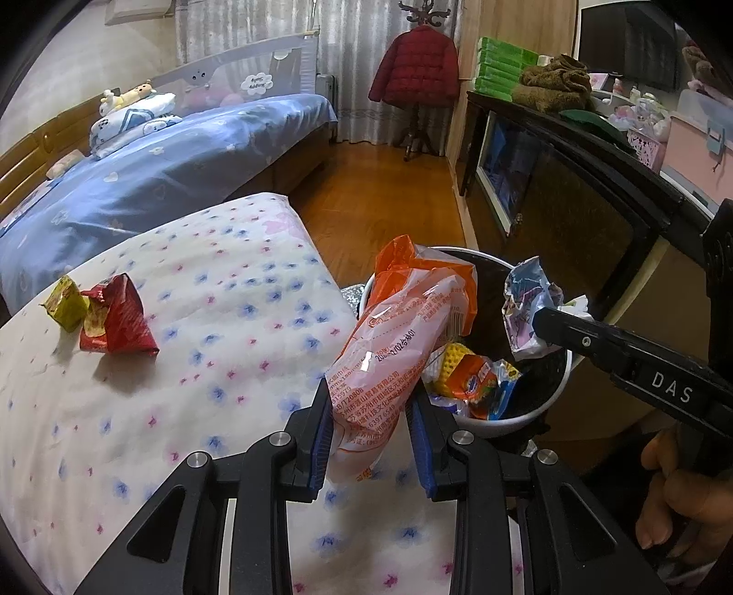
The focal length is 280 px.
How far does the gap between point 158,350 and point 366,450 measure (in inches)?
6.63

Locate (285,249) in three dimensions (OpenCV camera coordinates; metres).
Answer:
(-0.076, -0.058, 0.240)

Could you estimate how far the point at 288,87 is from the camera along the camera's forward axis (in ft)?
4.154

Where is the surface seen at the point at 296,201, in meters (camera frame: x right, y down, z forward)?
(-0.360, -0.550, 1.268)

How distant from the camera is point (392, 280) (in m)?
0.123

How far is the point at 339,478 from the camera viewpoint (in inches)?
3.92

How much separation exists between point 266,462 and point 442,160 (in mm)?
2311

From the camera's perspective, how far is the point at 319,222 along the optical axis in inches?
45.40

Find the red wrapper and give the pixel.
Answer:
(117, 320)

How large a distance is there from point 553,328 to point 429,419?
0.306 ft

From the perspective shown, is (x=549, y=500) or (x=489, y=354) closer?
(x=549, y=500)

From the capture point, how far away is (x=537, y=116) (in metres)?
0.384

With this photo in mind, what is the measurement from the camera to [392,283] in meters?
0.122

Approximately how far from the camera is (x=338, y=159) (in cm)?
174.4

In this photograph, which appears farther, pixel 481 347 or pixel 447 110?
pixel 447 110

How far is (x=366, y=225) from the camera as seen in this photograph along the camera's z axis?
3.815ft

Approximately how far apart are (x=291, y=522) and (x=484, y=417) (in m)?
0.214

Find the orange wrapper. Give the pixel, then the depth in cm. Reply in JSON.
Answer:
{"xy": [403, 330], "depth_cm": 10.4}

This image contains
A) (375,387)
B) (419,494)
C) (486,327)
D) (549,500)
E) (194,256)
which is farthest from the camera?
(486,327)
